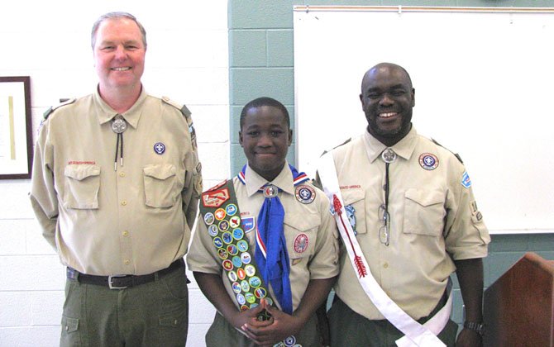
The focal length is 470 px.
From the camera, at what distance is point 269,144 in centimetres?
154

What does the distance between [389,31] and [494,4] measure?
1.92ft

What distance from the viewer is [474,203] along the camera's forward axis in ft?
5.34

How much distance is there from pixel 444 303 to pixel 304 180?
64cm

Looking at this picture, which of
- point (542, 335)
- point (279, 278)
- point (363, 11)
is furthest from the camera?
point (363, 11)

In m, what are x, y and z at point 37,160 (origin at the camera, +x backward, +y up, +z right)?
(-1.66, 0.05, -0.85)

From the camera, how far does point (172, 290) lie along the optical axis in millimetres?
1645

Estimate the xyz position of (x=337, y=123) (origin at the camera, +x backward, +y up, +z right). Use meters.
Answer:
(-2.51, 0.27, 0.33)

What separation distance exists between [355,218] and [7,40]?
2115mm

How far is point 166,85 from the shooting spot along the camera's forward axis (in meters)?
2.55

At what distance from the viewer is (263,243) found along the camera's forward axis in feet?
5.08

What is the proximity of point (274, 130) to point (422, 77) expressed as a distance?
4.20 feet

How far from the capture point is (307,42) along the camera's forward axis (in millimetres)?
2463

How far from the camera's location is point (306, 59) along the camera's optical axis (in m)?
2.47

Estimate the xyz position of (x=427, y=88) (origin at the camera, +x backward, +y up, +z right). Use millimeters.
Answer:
(-2518, 455, 806)

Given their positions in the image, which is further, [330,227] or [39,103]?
[39,103]

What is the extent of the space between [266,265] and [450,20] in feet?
5.76

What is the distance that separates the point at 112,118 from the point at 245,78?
1.01 meters

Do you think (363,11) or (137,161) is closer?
(137,161)

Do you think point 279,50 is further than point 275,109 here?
Yes

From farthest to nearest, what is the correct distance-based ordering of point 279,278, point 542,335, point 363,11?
1. point 363,11
2. point 279,278
3. point 542,335

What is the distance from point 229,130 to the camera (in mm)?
2574

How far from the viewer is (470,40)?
2.50 metres
